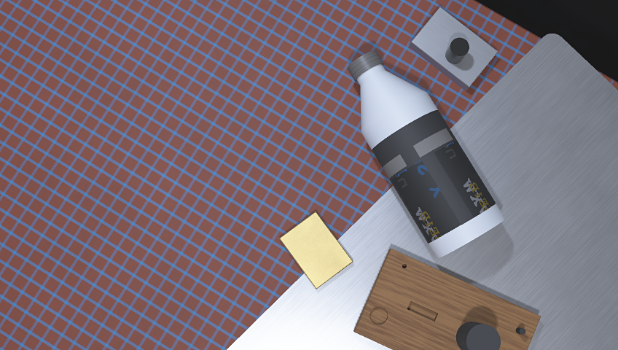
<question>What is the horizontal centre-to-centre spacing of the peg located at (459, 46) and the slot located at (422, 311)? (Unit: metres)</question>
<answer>0.232 m</answer>
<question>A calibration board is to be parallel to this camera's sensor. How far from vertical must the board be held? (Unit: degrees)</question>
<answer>82 degrees</answer>
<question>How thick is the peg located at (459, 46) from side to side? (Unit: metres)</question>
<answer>0.017 m</answer>
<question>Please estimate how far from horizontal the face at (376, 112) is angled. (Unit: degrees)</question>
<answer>45 degrees</answer>
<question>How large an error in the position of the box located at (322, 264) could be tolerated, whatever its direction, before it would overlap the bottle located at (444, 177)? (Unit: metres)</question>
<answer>0.065 m</answer>
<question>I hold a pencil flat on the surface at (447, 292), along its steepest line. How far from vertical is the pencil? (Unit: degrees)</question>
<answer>90 degrees</answer>
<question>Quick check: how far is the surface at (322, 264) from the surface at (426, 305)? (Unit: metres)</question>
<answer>0.098 m</answer>
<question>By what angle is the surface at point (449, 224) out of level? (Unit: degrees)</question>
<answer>28 degrees</answer>
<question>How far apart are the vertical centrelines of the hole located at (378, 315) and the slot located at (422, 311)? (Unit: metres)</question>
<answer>0.038 m</answer>
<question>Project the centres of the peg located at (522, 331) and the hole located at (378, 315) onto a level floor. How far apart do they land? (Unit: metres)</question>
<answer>0.122 m</answer>
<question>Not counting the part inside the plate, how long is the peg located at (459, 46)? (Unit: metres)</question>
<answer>0.025 m</answer>
